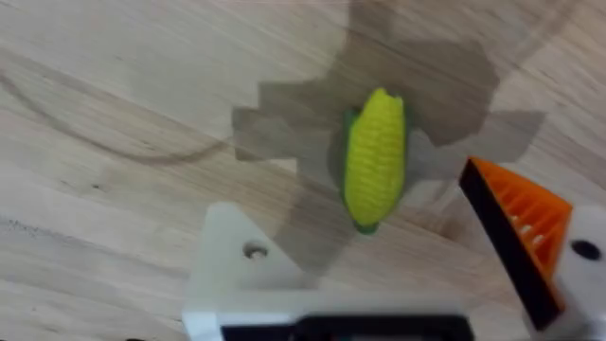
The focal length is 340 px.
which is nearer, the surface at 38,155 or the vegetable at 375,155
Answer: vegetable at 375,155
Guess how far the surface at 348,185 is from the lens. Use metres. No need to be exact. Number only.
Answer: 0.19
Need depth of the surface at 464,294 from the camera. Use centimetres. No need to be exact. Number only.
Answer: 28
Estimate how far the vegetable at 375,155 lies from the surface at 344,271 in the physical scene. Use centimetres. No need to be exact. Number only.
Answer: 13
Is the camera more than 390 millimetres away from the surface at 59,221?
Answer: no
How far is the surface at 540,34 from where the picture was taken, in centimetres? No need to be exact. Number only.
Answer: 17
